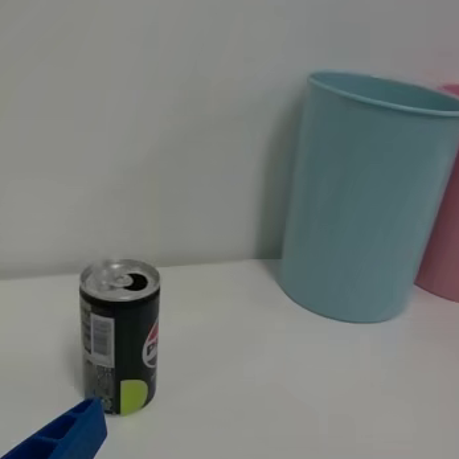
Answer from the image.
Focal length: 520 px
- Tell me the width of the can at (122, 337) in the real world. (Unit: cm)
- 5.0 cm.
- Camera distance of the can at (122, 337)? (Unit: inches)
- 13.5 in.
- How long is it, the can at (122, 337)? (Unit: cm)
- 11.1 cm.
